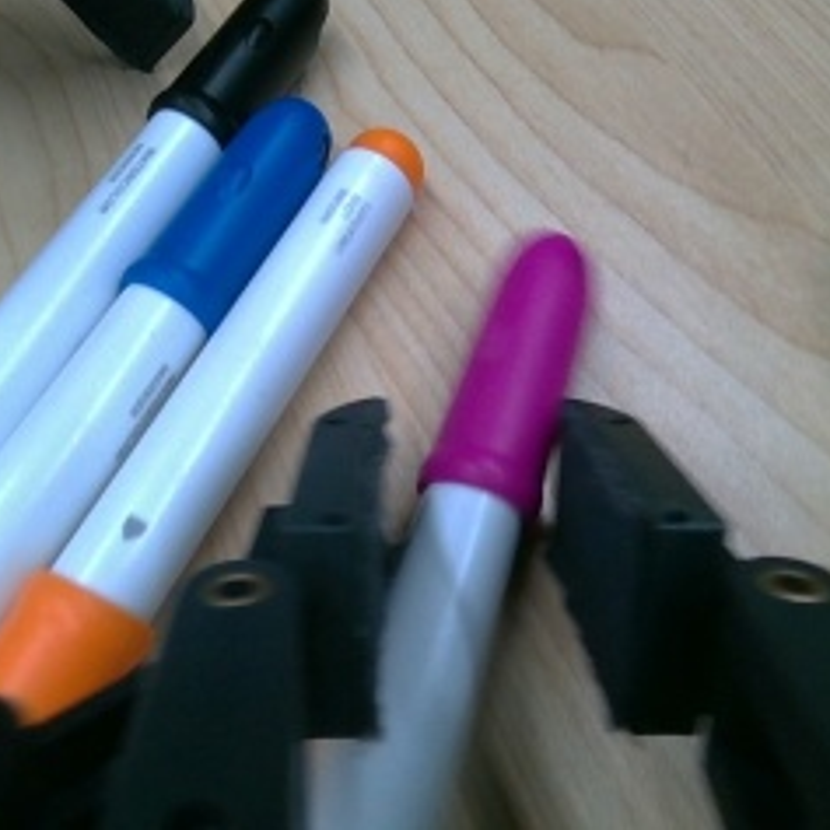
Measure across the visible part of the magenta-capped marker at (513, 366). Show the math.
True size ≈ 1.2 cm
Edge pixels: (471, 353), (564, 383)
Size in pixels = √((564 - 471)² + (383 - 353)²) = 98 px
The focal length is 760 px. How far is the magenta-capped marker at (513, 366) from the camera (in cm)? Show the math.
Depth = focal length · true size / size in pixels = 760 · 1.2 / 98 = 9.3 cm
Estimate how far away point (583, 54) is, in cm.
15.9
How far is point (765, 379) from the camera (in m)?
0.123
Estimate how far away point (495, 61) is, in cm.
15.8
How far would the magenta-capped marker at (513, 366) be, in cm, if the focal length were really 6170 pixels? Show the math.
Depth = focal length · true size / size in pixels = 6170 · 1.2 / 98 = 75.6 cm
